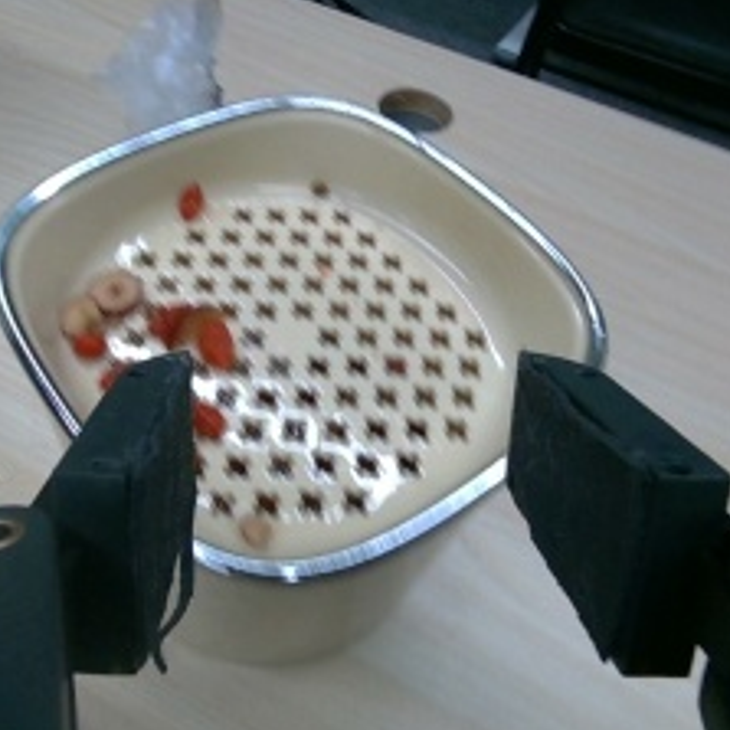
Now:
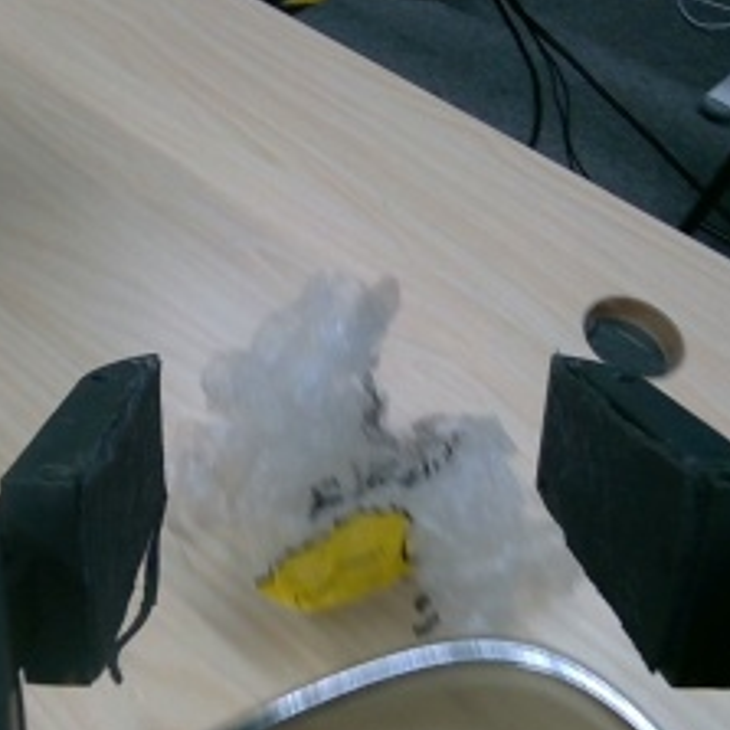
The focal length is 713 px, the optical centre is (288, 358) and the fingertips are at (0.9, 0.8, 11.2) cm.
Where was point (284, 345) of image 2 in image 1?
[143, 49]
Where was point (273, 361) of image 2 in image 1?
[137, 61]
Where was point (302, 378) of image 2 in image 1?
[161, 64]
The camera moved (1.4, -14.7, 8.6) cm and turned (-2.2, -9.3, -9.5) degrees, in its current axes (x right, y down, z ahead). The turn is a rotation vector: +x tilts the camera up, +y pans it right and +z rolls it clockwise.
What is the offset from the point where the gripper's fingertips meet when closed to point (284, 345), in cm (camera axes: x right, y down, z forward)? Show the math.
Match in image 1: (143, 49)
Lens distortion: small
Corrected for the turn = (143, 49) rotated by (2.2, 9.3, 9.5) degrees = (314, 10)
Parallax in y = 10 - 345 = -335 px
Pixels from centre = 10 - 358 = -348 px
Depth = (focal length * move down - pixels from centre * move ahead) / parallax = (713 * (-14.7) - (-348) * 8.6) / (-335) = (-10481.1 - (-2992.8)) / (-335) = -7488.3 / (-335) = 22.4 cm
Right of the camera = (x - centre x) * depth / focal length = (284 - 288) * 22.4 / 713 = -0.1 cm
Down from the camera = (y - centre y) * depth / focal length = (345 - 358) * 22.4 / 713 = -0.4 cm
From the fingertips = (right, down, depth) - fingertips = (-0.1, -0.4, 22.4) - (0.9, 0.8, 11.2) = (-1.0, -1.2, 11.2) cm
Between the fingers? no
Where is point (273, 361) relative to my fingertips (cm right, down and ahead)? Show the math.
Match in image 1: (137, 61)
Lens distortion: small
Corrected for the turn = (137, 61) rotated by (2.2, 9.3, 9.5) degrees = (306, 22)
Parallax in y = 22 - 361 = -339 px
Pixels from centre = 22 - 358 = -336 px
Depth = (focal length * move down - pixels from centre * move ahead) / parallax = (713 * (-14.7) - (-336) * 8.6) / (-339) = (-10481.1 - (-2889.6)) / (-339) = -7591.5 / (-339) = 22.4 cm
Right of the camera = (x - centre x) * depth / focal length = (273 - 288) * 22.4 / 713 = -0.5 cm
Down from the camera = (y - centre y) * depth / focal length = (361 - 358) * 22.4 / 713 = 0.1 cm
From the fingertips = (right, down, depth) - fingertips = (-0.5, 0.1, 22.4) - (0.9, 0.8, 11.2) = (-1.4, -0.7, 11.2) cm
Between the fingers? no
